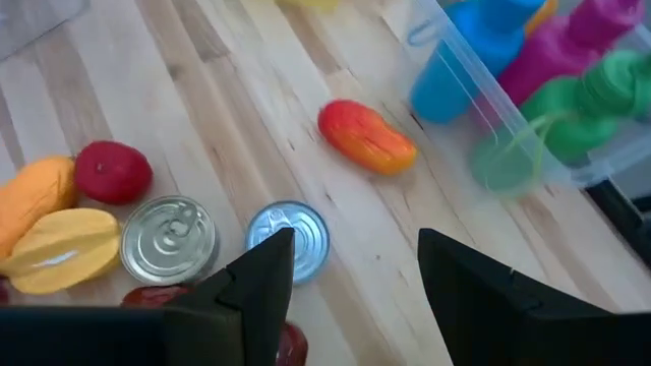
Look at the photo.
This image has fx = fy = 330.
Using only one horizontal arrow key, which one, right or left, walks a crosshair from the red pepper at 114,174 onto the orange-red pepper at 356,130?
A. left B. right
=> B
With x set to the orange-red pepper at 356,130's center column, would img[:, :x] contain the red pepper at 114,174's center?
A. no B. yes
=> B
